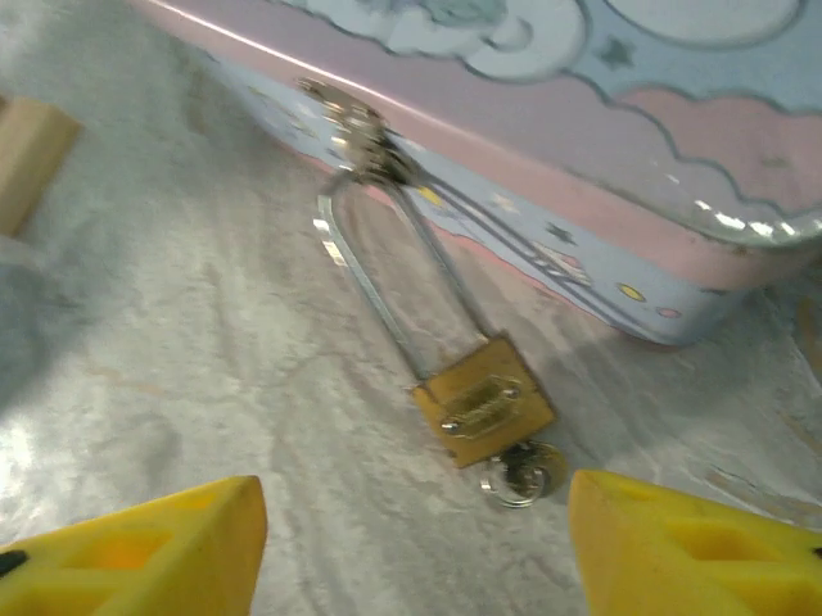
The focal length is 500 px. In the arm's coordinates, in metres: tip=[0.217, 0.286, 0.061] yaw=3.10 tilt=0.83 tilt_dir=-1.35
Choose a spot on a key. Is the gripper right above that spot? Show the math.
Key: at (520, 475)
Spot straight below the gripper: (465, 495)
Error right in the image: about 0.015 m
Error up in the image: about 0.006 m
Image right, in the arm's axes = (cos(yaw), sin(yaw)) = (cos(3.10), sin(3.10)) = (-0.999, 0.042)
Image up, in the arm's axes = (-sin(yaw), cos(yaw)) = (-0.042, -0.999)
Move = error right * image right + error up * image up = 0.015 * (-0.999, 0.042) + 0.006 * (-0.042, -0.999) = (-0.015, -0.005) m
Goal = tip + move = (0.217, 0.286) + (-0.015, -0.005) = (0.202, 0.281) m
Length of the move = sqrt((-0.015)^2 + (-0.005)^2) = 0.016 m
Lined up (within 0.02 m)? 0.016 < 0.02, so yes
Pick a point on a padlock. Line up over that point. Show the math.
Padlock: at (486, 401)
Spot straight below the gripper: (465, 495)
Error right in the image: about 0.009 m
Error up in the image: about 0.022 m
Image right, in the arm's axes = (cos(yaw), sin(yaw)) = (cos(3.10), sin(3.10)) = (-0.999, 0.042)
Image up, in the arm's axes = (-sin(yaw), cos(yaw)) = (-0.042, -0.999)
Move = error right * image right + error up * image up = 0.009 * (-0.999, 0.042) + 0.022 * (-0.042, -0.999) = (-0.010, -0.022) m
Goal = tip + move = (0.217, 0.286) + (-0.010, -0.022) = (0.207, 0.264) m
Length of the move = sqrt((-0.010)^2 + (-0.022)^2) = 0.024 m
Lined up already (within 0.02 m)? 0.024 >= 0.02, so no
